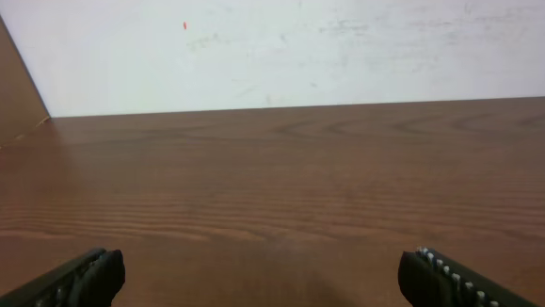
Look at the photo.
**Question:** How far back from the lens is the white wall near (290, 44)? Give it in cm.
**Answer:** approximately 55.7cm

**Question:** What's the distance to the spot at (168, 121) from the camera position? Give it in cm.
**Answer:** approximately 59.7cm

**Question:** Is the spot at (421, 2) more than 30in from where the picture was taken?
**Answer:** no

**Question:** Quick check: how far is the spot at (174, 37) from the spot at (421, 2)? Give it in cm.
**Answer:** approximately 43.1cm

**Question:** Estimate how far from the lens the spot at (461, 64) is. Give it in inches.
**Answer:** approximately 21.8in

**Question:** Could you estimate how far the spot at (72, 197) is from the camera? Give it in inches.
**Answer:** approximately 16.0in

